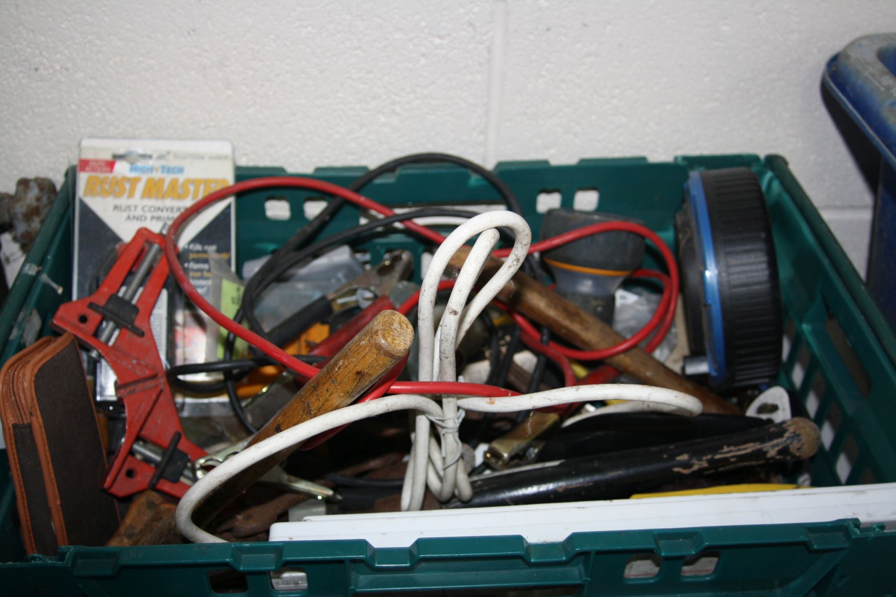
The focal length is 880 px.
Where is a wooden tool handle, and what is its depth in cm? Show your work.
Location: (591, 332)
Edge pixels: (454, 254), (739, 413)
Size in the image = sqrt((739 - 454)^2 + (413 - 254)^2) = 326 px
Actual size ≈ 21.7 cm
Depth = focal length * actual size / size in the image = 880 * 21.7 / 326 = 58.6 cm
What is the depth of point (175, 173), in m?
0.627
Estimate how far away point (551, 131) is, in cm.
65.8
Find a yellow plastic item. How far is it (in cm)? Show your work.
Location: (725, 490)
Edge pixels: (630, 498), (798, 485)
Size in the image = sqrt((798 - 630)^2 + (498 - 485)^2) = 169 px
Actual size ≈ 9.8 cm
Depth = focal length * actual size / size in the image = 880 * 9.8 / 169 = 51.0 cm
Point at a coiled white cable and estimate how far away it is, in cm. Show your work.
Location: (397, 405)
Edge pixels: (182, 498), (694, 398)
Size in the image = sqrt((694 - 182)^2 + (498 - 398)^2) = 522 px
Actual size ≈ 26.0 cm
Depth = focal length * actual size / size in the image = 880 * 26.0 / 522 = 43.8 cm
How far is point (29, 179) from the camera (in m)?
0.634
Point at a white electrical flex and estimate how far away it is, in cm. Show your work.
Location: (437, 365)
Edge pixels: (183, 530), (674, 390)
Size in the image = sqrt((674 - 183)^2 + (530 - 390)^2) = 511 px
Actual size ≈ 25.7 cm
Depth = focal length * actual size / size in the image = 880 * 25.7 / 511 = 44.3 cm
